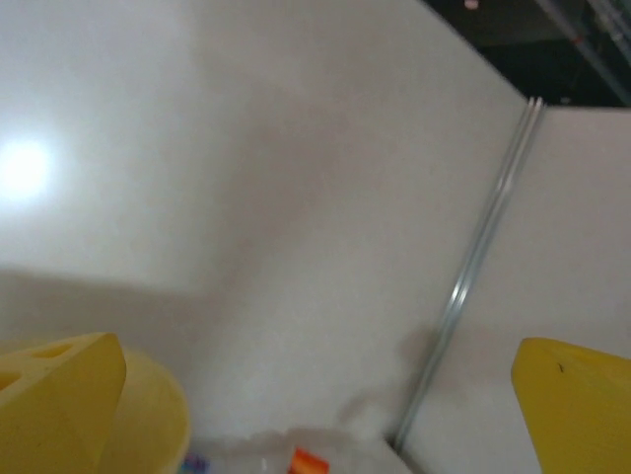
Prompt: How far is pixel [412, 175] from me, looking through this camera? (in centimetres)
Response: That's 77.4 centimetres.

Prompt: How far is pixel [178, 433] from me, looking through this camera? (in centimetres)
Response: That's 39.9 centimetres.

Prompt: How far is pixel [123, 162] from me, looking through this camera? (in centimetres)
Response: That's 51.4 centimetres.

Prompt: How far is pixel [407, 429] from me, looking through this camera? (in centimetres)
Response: That's 102.6 centimetres.

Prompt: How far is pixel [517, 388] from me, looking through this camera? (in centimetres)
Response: That's 9.4 centimetres.

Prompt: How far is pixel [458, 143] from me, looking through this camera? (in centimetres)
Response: That's 80.9 centimetres.

